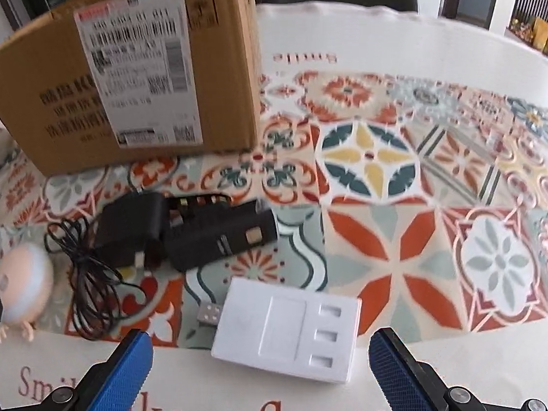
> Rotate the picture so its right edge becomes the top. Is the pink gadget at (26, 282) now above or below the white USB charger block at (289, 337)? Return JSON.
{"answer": "below"}
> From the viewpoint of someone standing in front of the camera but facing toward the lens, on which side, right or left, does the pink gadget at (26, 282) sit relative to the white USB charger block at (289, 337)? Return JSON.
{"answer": "right"}
